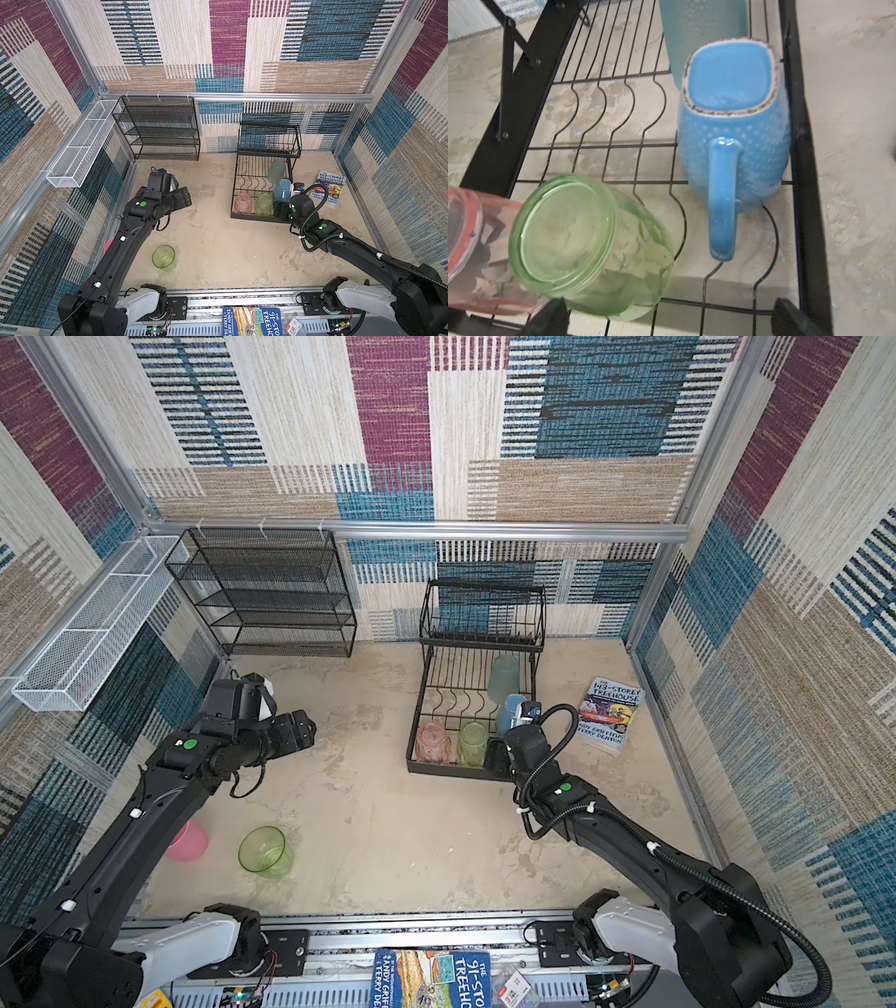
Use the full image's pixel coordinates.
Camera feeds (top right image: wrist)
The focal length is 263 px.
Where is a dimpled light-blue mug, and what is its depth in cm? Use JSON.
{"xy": [736, 148], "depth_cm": 13.9}
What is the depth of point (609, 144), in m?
0.292
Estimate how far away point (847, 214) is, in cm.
21.6
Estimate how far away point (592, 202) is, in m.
0.149
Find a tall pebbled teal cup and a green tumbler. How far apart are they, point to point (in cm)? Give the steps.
Tall pebbled teal cup: at (699, 6), depth ≈ 19.2 cm
Green tumbler: at (583, 246), depth ≈ 14.1 cm
Gap across the image ≈ 16.4 cm
Depth gap = 19.2 − 14.1 = 5.1 cm
Straight-line distance = √(gap across the image² + depth gap²) = √(16.4² + 5.1²) = 17.2 cm
